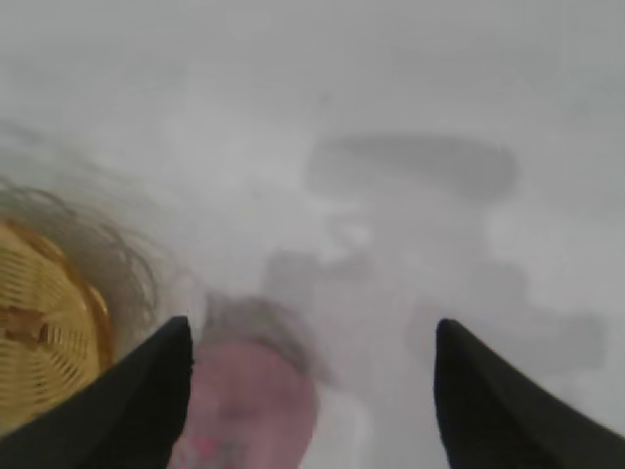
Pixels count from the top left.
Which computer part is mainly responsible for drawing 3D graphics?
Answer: The graphics card (GPU)
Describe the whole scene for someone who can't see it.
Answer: A blurry view looks down on a pale grey-white surface with soft shadows across it. A yellowish woven item is partly in view at the left, and a rounded pink object sits near the bottom. Dark gripper tips poke in from the lower edge.
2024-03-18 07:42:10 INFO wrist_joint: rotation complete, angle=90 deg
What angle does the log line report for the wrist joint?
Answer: The log line reports an angle of 90 degrees.
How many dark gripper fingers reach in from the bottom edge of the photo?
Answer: Two
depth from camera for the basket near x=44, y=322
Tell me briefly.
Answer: About 22.4cm.
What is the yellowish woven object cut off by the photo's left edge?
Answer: A wicker basket
